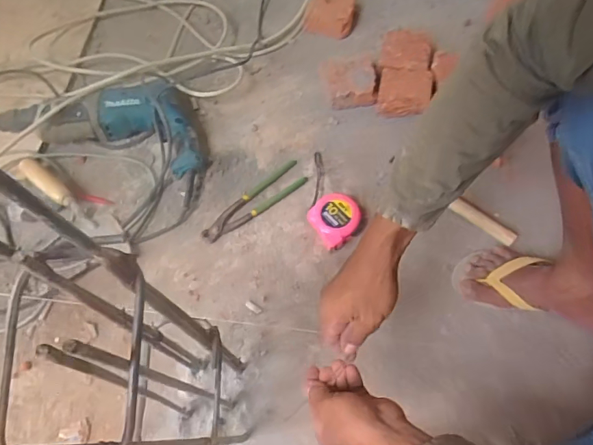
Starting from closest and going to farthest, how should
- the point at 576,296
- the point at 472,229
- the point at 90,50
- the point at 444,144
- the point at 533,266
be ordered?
the point at 444,144 < the point at 576,296 < the point at 533,266 < the point at 472,229 < the point at 90,50

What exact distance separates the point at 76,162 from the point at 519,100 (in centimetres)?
77.5

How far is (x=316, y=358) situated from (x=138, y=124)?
1.784 ft

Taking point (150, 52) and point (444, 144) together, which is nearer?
point (444, 144)

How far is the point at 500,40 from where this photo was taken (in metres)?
0.38

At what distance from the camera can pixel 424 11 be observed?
1.09m

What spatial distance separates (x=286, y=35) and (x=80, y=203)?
56.8 cm

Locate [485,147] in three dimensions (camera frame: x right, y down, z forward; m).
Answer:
(0.170, -0.068, 0.416)

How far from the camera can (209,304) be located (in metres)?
0.77

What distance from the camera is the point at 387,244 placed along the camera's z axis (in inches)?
17.74

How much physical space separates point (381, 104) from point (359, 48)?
185mm

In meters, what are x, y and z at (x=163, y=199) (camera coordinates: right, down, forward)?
(-0.243, -0.042, 0.848)

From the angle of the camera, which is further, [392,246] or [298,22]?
[298,22]

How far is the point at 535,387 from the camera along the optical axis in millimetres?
728

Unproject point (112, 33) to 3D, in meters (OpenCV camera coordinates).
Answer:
(-0.408, -0.420, 1.023)

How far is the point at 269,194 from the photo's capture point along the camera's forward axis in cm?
85.5

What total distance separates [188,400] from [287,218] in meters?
0.34

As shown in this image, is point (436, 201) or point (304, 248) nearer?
point (436, 201)

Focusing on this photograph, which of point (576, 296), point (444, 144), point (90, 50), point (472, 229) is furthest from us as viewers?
point (90, 50)

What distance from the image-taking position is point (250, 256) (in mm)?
806

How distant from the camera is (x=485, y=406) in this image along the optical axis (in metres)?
0.72

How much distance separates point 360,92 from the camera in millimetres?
925

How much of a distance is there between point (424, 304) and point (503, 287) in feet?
0.42
